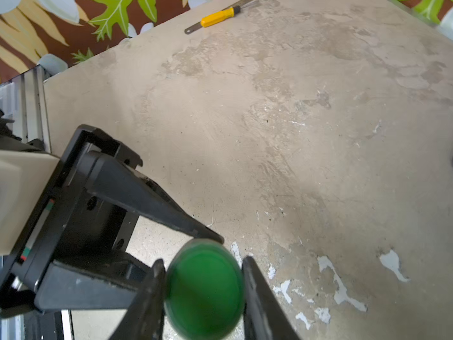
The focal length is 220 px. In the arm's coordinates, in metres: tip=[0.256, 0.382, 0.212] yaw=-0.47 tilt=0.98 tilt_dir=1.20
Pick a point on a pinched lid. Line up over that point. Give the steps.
Pinched lid: at (204, 289)
Spot straight below the gripper: (202, 270)
Error right in the image ~ 0.002 m
Error up in the image ~ -0.006 m
Image right, in the arm's axes = (cos(yaw), sin(yaw)) = (cos(-0.47), sin(-0.47)) = (0.892, -0.453)
Image up, in the arm's axes = (-sin(yaw), cos(yaw)) = (0.453, 0.892)
Move = error right * image right + error up * image up = 0.002 * (0.892, -0.453) + (-0.006) * (0.453, 0.892) = (-0.001, -0.006) m
New position = tip + move = (0.256, 0.382) + (-0.001, -0.006) = (0.255, 0.376) m
Distance to move = sqrt((-0.001)**2 + (-0.006)**2) = 0.006 m
Already lined up (within 0.02 m)? 0.006 < 0.02, so yes
